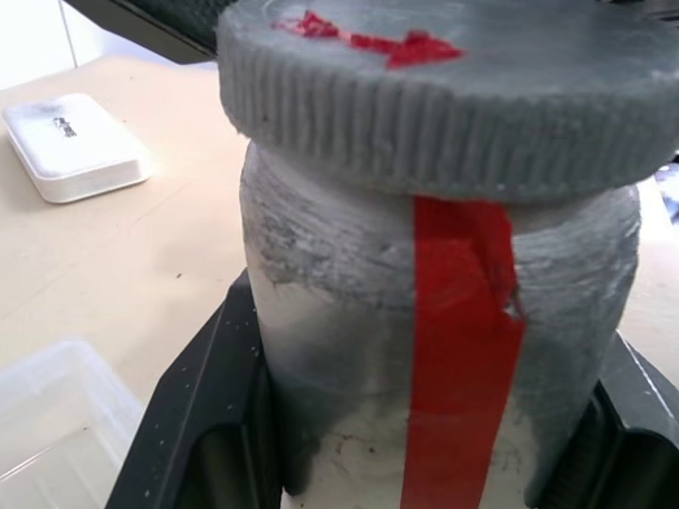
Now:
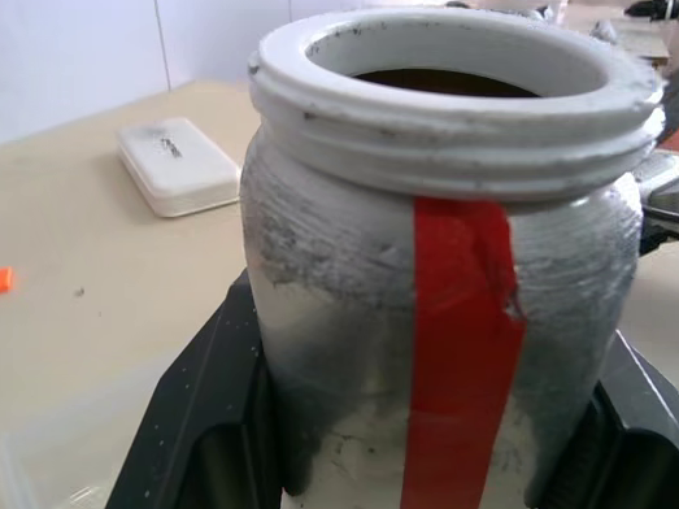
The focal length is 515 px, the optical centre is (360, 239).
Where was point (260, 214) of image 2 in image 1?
on the gripper
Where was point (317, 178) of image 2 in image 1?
moved
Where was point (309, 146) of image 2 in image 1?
moved
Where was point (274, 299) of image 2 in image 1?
on the gripper
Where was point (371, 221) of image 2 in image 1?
moved
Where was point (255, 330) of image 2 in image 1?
on the gripper
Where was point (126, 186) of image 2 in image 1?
[17, 171]
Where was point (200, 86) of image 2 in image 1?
[110, 65]
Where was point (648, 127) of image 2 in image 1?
moved
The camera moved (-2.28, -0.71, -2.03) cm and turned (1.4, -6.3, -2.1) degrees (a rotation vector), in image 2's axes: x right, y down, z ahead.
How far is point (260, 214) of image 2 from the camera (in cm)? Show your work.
Match in image 1: it moves with the camera, so can't triangulate
Estimated depth ≈ 5.8 cm
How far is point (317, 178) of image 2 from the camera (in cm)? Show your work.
Match in image 1: it moved, so can't triangulate
Estimated depth ≈ 5.5 cm
